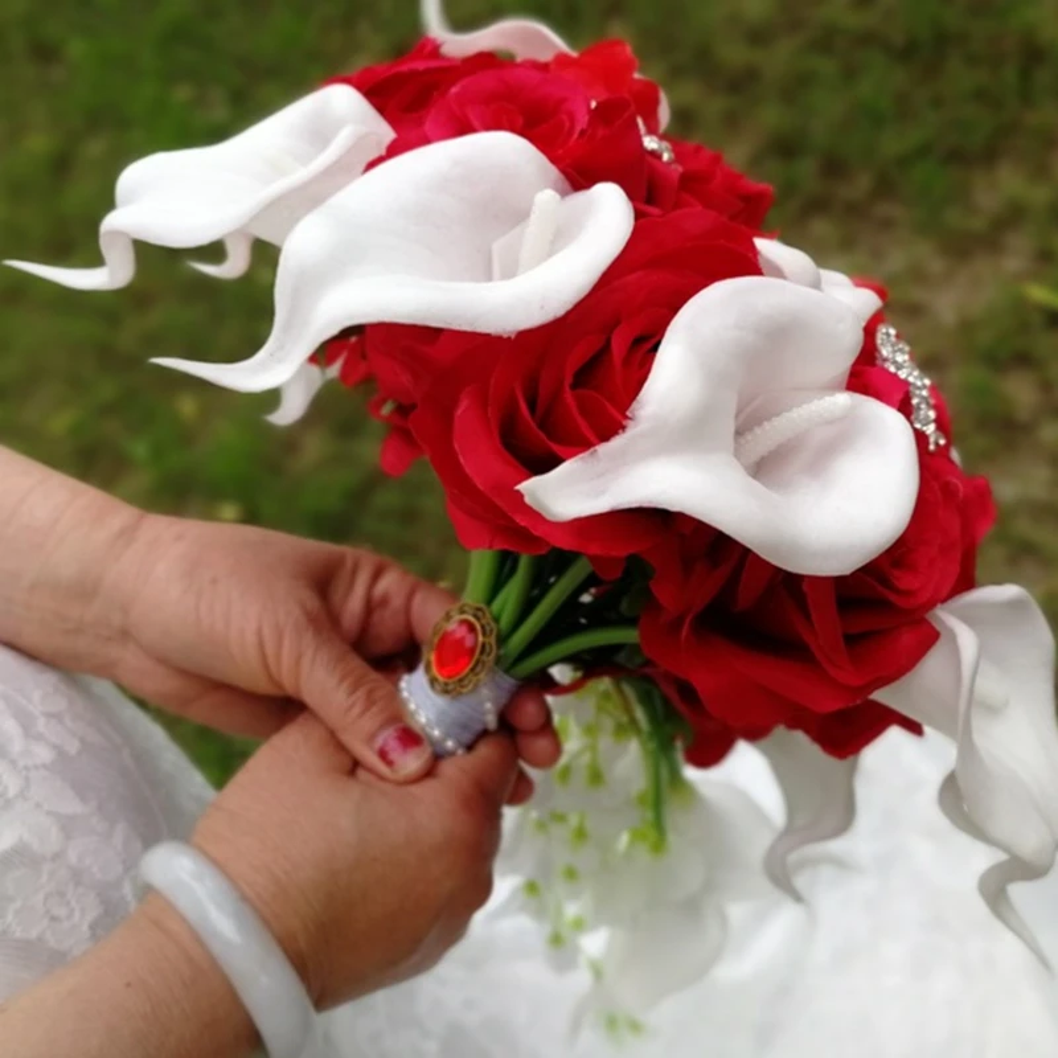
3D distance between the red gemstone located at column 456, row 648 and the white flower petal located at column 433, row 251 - 13.5 centimeters
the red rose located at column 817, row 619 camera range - 46.6 centimeters
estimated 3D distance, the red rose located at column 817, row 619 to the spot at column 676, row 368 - 8.0 centimeters
